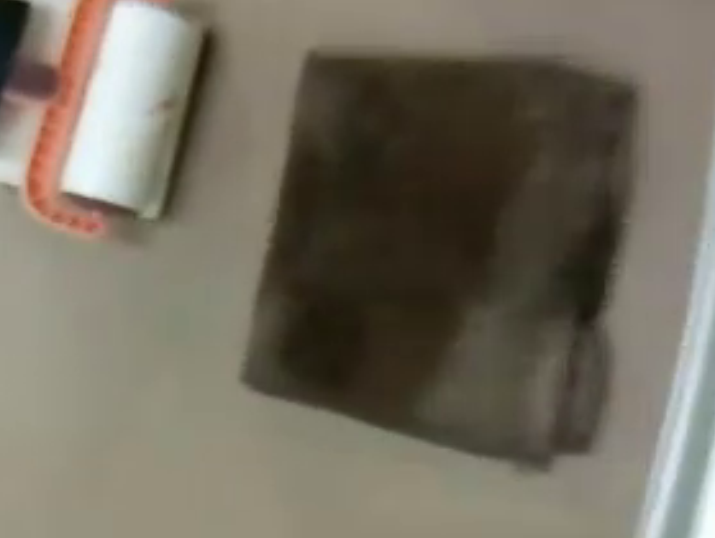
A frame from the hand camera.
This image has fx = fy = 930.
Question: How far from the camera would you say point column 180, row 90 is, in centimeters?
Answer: about 47.1 cm

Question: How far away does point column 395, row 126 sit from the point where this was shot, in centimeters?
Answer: about 41.9 cm

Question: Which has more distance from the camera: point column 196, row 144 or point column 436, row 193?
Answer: point column 196, row 144

